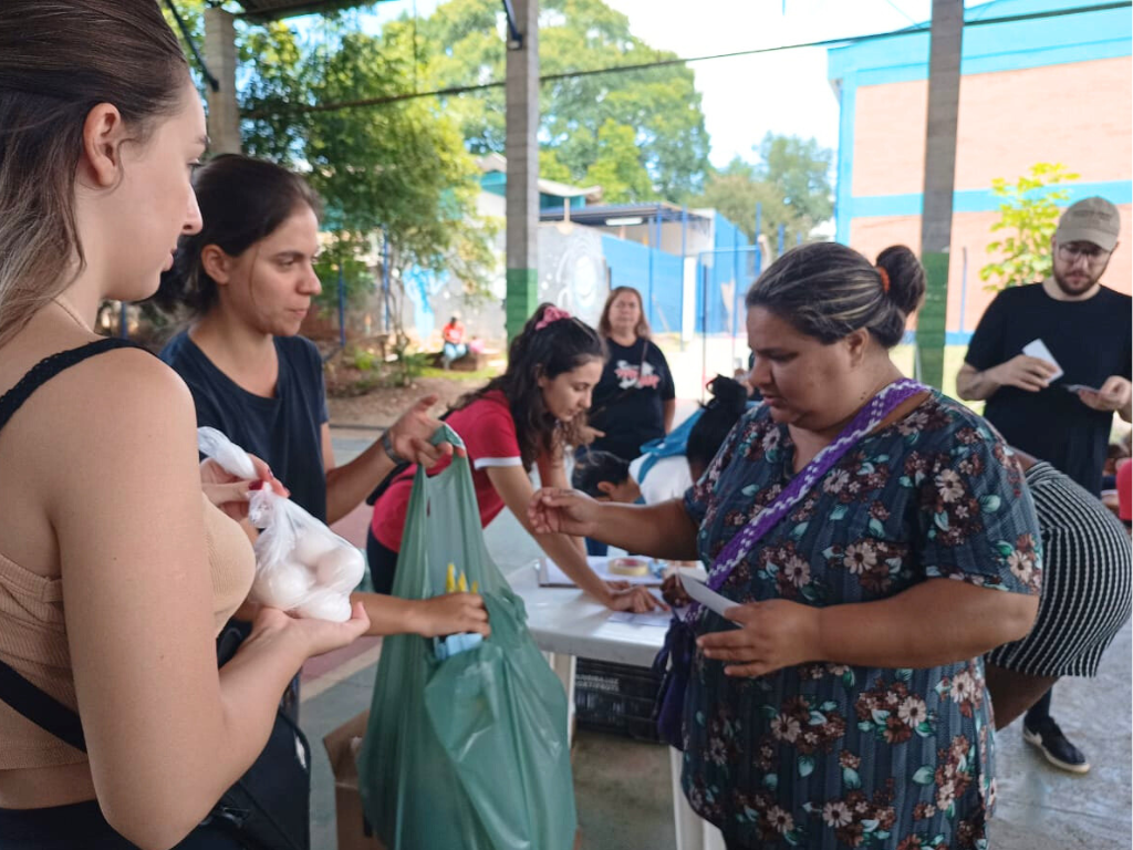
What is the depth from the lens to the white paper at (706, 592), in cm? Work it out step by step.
Opposite edges: (677, 575), (729, 612)
Physical size across the view ≈ 11.5 cm
Size in pixels = √((729 - 677)² + (612 - 575)²) = 64 px
Focal length ≈ 770 px
Distance from the camera = focal length × physical size / size in pixels = 770 × 11.5 / 64 = 138.4 cm
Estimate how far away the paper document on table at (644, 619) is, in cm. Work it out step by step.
Opposite edges: (608, 620), (670, 620)
Physical size across the view ≈ 17.4 cm
Size in pixels = 670 - 608 = 62 px
Distance from the camera = focal length × physical size / size in pixels = 770 × 17.4 / 62 = 216.1 cm
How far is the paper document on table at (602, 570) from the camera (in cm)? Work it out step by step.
Opposite edges: (536, 570), (662, 568)
Physical size across the view ≈ 40.7 cm
Size in pixels = √((662 - 536)² + (570 - 568)²) = 126 px
Distance from the camera = focal length × physical size / size in pixels = 770 × 40.7 / 126 = 248.7 cm
